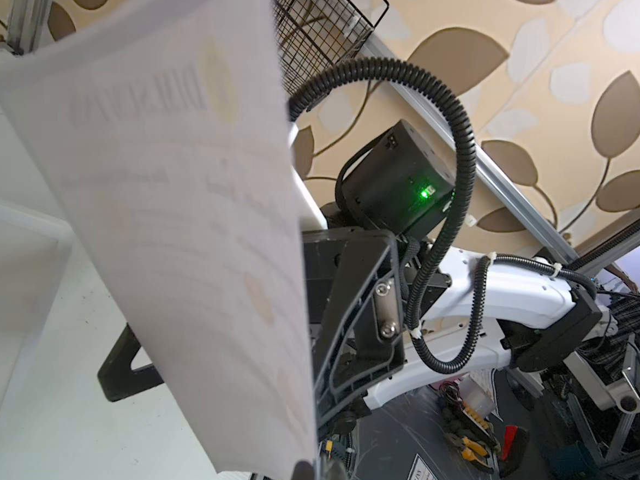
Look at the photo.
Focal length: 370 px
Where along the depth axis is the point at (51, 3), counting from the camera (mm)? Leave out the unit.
690

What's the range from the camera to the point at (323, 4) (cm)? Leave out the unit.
57.0

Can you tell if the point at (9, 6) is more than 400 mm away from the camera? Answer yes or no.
yes

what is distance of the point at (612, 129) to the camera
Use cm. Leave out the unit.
58.7

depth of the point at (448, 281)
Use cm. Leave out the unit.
33.8

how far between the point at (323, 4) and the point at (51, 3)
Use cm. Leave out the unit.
50.9

